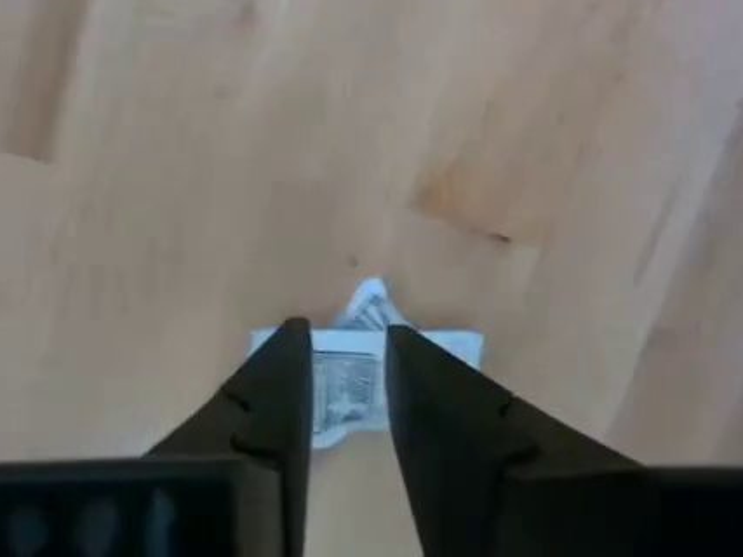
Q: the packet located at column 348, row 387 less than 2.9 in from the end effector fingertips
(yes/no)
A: yes
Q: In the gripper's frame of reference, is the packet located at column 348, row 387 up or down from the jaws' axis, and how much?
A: down by 1.3 in
